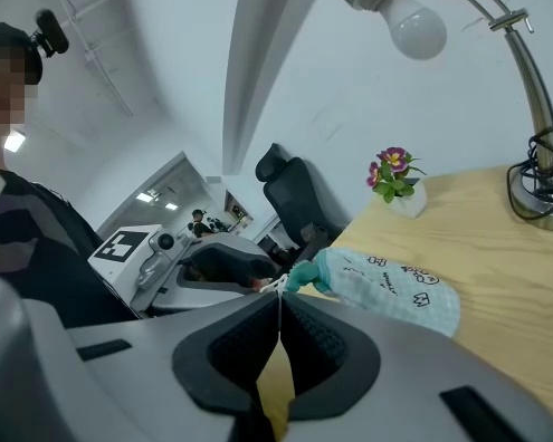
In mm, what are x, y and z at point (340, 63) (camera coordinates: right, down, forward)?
(206, -513, 395)

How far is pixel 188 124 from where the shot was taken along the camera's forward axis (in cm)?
157.6

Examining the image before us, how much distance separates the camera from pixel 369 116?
1.574 feet

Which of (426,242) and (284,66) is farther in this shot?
(284,66)

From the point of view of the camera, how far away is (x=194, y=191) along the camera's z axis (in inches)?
146.53

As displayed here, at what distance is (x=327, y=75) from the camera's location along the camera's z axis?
1.512ft

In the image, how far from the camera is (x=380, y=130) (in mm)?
485

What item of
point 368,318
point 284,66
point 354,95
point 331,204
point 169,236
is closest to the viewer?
point 368,318

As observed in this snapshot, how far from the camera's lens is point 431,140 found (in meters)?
0.37

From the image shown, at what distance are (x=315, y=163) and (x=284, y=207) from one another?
42.4cm

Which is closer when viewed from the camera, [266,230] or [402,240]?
[402,240]

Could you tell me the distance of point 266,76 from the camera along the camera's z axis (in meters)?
0.64

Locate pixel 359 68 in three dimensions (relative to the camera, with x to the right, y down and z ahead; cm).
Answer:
(25.6, -47.2, 37.2)

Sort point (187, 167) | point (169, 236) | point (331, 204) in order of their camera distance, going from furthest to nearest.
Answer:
point (187, 167), point (331, 204), point (169, 236)

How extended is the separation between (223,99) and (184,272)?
944 millimetres

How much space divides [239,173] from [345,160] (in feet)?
4.93

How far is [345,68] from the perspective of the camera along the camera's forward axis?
1.314 ft

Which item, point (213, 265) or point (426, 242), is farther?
point (426, 242)

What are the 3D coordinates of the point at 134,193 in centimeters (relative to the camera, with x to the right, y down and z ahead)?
(-186.4, -33.1, 182.4)

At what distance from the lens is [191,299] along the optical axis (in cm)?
12.0

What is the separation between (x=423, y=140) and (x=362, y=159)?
0.882ft

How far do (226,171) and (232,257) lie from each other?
6.445ft

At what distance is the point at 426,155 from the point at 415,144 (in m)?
0.05
